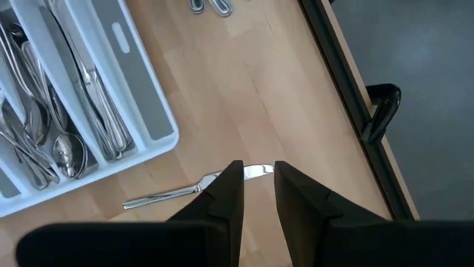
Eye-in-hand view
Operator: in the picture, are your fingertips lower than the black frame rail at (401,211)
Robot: no
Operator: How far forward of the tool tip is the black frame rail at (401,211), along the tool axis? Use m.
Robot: approximately 0.181 m
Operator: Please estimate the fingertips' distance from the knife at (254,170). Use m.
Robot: approximately 0.240 m
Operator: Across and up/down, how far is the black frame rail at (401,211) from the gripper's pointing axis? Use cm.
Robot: 22.3 cm right and 16.6 cm down
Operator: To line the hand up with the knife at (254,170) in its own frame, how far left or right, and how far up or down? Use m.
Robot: 0.016 m right and 0.116 m down
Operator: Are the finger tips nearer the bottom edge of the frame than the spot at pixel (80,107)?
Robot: yes
